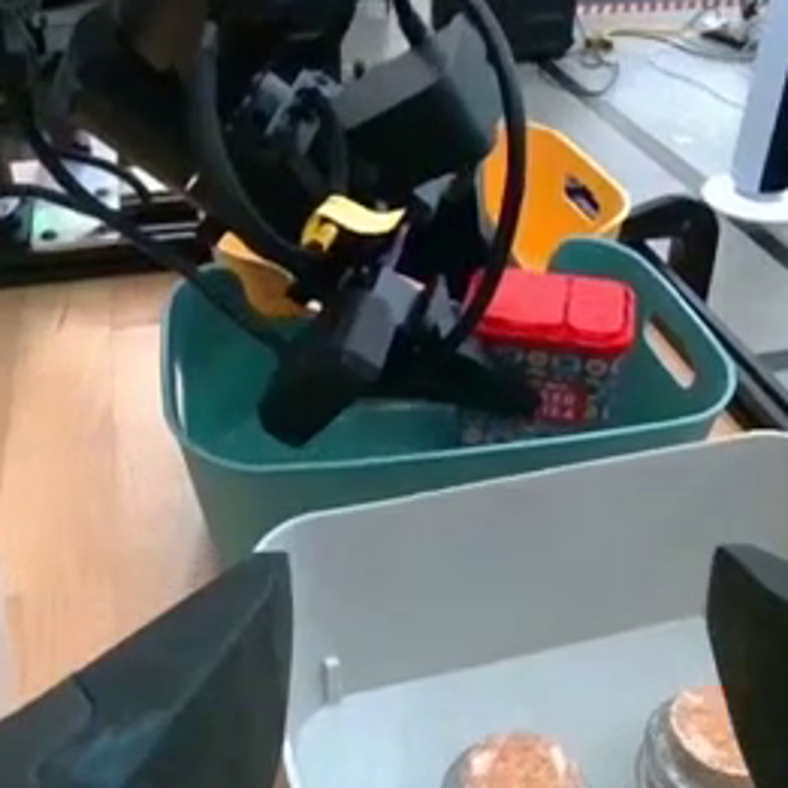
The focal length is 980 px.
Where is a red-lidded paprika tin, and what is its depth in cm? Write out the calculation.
Pixel: (557, 327)
Edges: (486, 351), (617, 374)
Apparent size = √((617 − 486)² + (374 − 351)²) = 133 px
Physical size ≈ 5.1 cm
Distance = focal length × physical size / apparent size = 980 × 5.1 / 133 = 37.6 cm
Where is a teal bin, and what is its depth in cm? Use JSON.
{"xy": [363, 466], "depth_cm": 31.8}
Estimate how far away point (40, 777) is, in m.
0.060
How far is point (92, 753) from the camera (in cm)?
6.3
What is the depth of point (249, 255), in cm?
36.9
